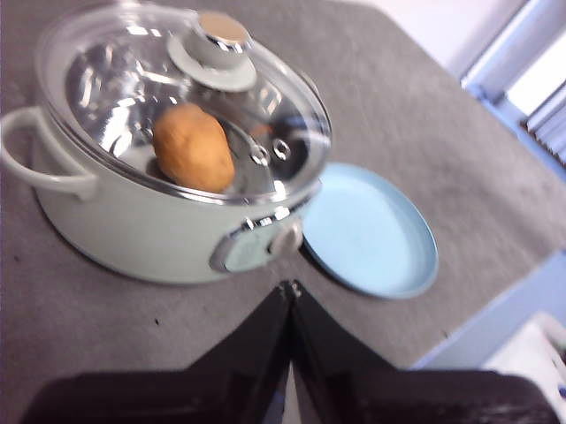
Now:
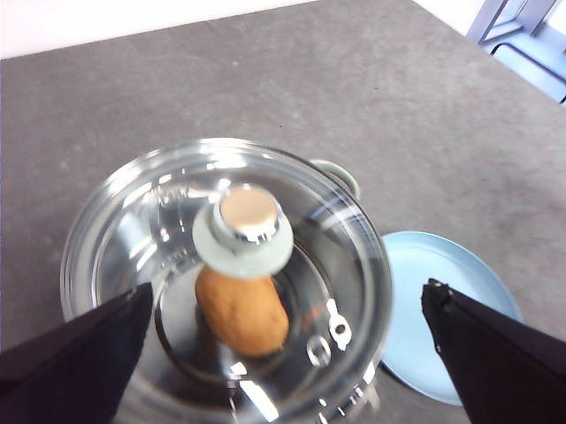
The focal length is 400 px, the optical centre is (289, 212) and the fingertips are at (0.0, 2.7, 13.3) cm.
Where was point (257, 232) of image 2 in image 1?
[227, 43]
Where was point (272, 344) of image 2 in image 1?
[217, 181]
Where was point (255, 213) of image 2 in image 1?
[228, 33]
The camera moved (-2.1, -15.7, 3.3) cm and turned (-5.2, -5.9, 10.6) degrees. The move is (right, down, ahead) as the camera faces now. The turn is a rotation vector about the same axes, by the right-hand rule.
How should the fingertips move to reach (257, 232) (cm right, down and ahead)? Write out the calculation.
Same point in image 1: (227, 43)
Lens distortion: small
Corrected for the turn = (227, 43) rotated by (5.2, 5.9, -10.6) degrees = (233, 13)
Shift in y = 13 - 232 = -219 px
Pixels from centre = 13 - 212 = -199 px
Depth = (focal length · move down - pixels from centre · move ahead) / shift = (400 · (-15.7) - (-199) · 3.3) / (-219) = (-6280 - (-656.7)) / (-219) = -5623.3 / (-219) = 25.7 cm
Right of the camera = (x - centre x) · depth / focal length = (257 - 289) · 25.7 / 400 = -2.1 cm
Down from the camera = (y - centre y) · depth / focal length = (232 - 212) · 25.7 / 400 = 1.3 cm
From the fingertips = (right, down, depth) - fingertips = (-2.1, 1.3, 25.7) - (0.0, 2.7, 13.3) = (-2.1, -1.4, 12.4) cm
Between the fingers? no
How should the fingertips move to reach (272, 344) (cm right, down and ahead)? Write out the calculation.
Same point in image 1: (217, 181)
Lens distortion: small
Corrected for the turn = (217, 181) rotated by (5.2, 5.9, -10.6) degrees = (250, 155)
Shift in y = 155 - 344 = -189 px
Pixels from centre = 155 - 212 = -57 px
Depth = (focal length · move down - pixels from centre · move ahead) / shift = (400 · (-15.7) - (-57) · 3.3) / (-189) = (-6280 - (-188.1)) / (-189) = -6091.9 / (-189) = 32.2 cm
Right of the camera = (x - centre x) · depth / focal length = (272 - 289) · 32.2 / 400 = -1.4 cm
Down from the camera = (y - centre y) · depth / focal length = (344 - 212) · 32.2 / 400 = 10.6 cm
From the fingertips = (right, down, depth) - fingertips = (-1.4, 10.6, 32.2) - (0.0, 2.7, 13.3) = (-1.4, 7.9, 18.9) cm
Between the fingers? no
